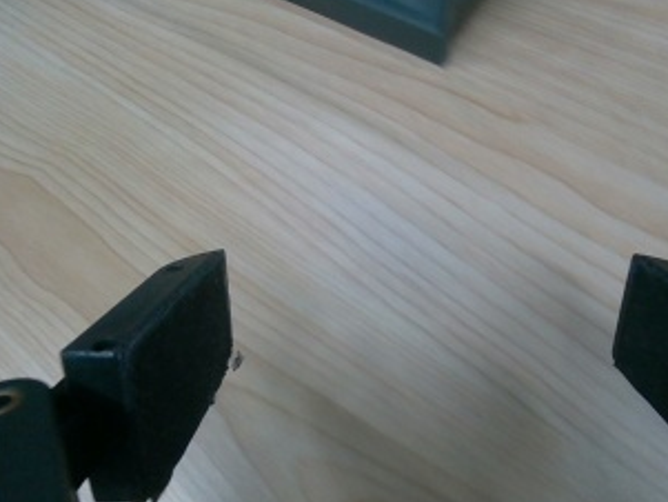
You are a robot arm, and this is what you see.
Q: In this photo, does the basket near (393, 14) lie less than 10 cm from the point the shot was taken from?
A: no
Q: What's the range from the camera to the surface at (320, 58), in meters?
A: 0.192
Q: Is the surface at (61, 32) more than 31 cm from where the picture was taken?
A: no
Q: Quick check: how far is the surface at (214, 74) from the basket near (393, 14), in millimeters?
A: 73
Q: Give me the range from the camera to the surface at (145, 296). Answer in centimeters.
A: 7.7
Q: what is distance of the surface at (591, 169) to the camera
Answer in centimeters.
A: 15.0
